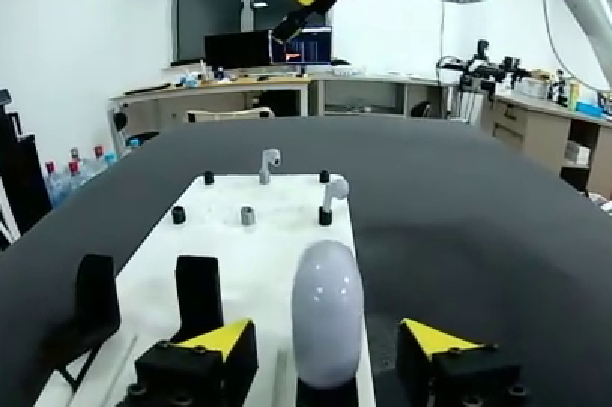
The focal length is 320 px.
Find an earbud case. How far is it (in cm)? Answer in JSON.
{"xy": [327, 308], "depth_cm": 8.9}
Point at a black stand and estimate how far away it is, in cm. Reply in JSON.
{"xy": [199, 286], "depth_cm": 13.2}
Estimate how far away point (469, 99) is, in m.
2.23
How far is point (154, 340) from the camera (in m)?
0.13
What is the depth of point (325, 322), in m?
0.09
